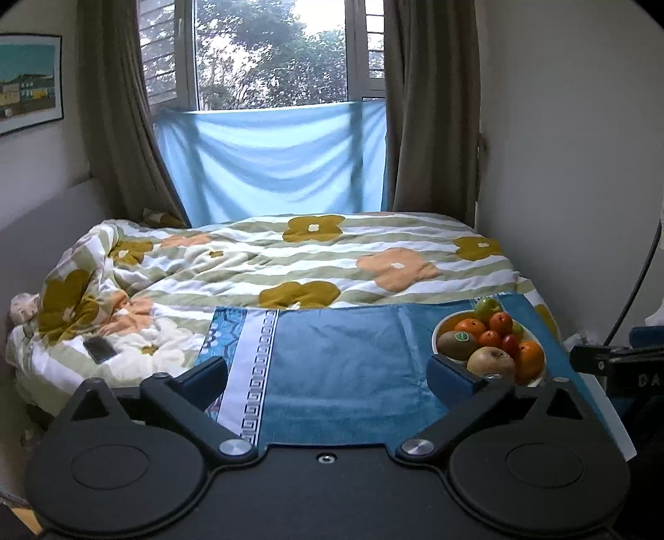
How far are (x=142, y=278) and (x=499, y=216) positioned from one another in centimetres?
163.5

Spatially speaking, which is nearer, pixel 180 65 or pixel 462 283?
pixel 462 283

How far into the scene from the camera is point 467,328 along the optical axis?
460 mm

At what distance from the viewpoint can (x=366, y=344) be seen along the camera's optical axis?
511mm

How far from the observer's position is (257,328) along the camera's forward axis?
1.814ft

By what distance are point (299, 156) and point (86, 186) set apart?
121.3 cm

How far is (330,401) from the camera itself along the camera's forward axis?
1.359 ft

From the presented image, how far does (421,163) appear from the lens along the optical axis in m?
1.49

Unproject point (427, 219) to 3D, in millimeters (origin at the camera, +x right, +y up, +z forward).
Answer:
(492, 334, 1437)

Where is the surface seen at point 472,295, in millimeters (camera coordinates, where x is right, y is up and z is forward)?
(467, -25, 916)

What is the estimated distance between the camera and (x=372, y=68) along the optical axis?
1386 millimetres

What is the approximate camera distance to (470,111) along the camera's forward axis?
1309mm

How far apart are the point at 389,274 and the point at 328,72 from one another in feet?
3.94

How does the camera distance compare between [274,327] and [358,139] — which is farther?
[358,139]

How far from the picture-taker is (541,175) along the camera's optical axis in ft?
3.20

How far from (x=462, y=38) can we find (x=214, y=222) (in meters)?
1.78

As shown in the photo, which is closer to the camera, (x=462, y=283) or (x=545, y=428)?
(x=545, y=428)

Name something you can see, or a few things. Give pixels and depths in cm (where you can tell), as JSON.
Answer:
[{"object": "flowered quilt", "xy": [291, 257], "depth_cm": 117.9}, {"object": "curtained window", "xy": [270, 158]}, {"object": "dark phone", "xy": [100, 349], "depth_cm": 74.6}, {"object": "wall", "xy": [581, 166]}]
